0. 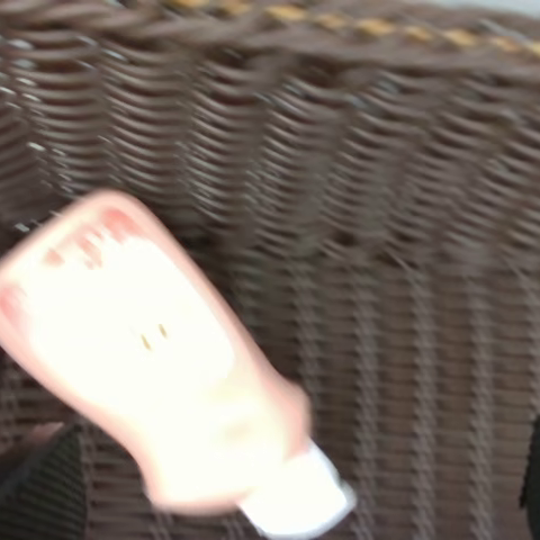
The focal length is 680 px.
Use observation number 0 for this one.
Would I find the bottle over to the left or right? left
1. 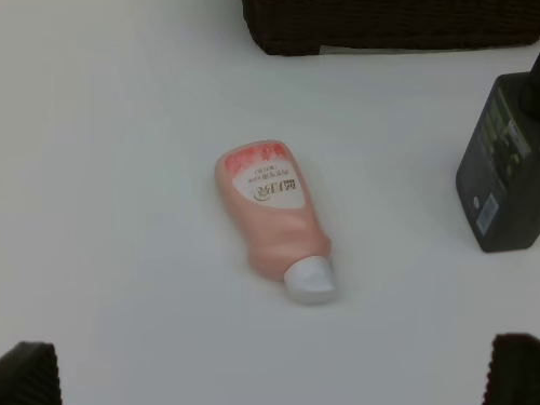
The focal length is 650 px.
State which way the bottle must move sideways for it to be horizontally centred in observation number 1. left
